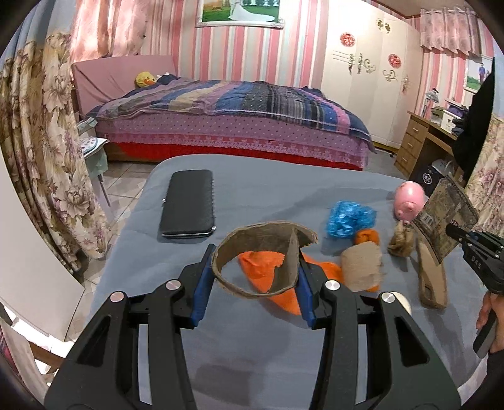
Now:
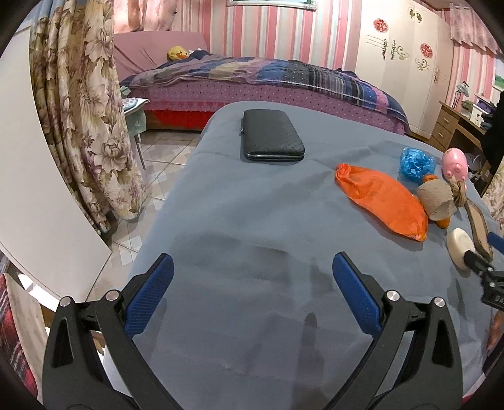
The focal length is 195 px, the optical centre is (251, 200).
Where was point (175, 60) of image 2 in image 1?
[142, 86]
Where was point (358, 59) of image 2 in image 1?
[324, 76]
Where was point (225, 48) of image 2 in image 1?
[193, 71]
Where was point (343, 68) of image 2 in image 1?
[310, 86]
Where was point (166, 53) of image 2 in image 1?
[134, 79]
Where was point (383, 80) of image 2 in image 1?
[349, 95]
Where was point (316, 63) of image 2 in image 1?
[282, 82]
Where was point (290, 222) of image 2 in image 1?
hidden
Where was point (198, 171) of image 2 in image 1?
[122, 251]
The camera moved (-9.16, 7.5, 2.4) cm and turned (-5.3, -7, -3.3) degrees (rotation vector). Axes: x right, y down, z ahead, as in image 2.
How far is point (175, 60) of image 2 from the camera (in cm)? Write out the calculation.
Same point in image 1: (142, 86)
Lens distortion: too large to triangulate
Depth ≈ 166.1 cm
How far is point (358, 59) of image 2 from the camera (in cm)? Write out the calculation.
Same point in image 1: (324, 76)
Lens distortion: too large to triangulate
Depth ≈ 163.7 cm
